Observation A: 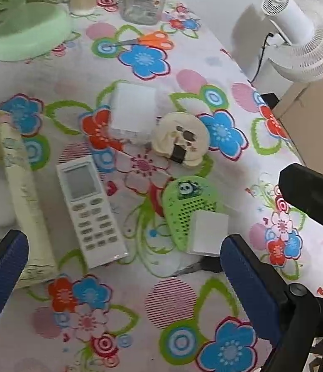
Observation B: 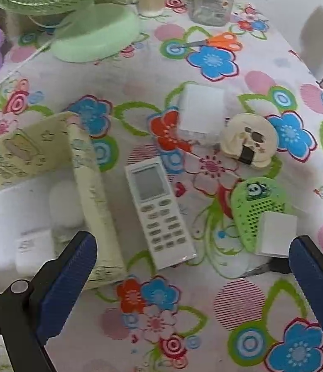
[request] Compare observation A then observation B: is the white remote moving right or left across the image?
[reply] right
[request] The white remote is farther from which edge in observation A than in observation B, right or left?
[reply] right
